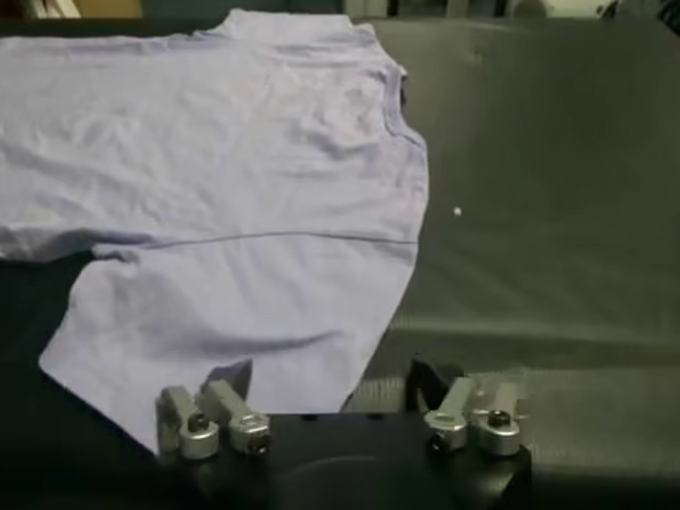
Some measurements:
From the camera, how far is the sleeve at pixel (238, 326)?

It's 0.248 m away.

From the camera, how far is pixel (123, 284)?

It's 0.265 m away.

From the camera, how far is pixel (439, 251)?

It's 0.302 m away.

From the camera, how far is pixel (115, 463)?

It's 0.204 m away.

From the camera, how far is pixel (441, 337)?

It's 0.256 m away.

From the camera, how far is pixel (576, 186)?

It's 0.353 m away.

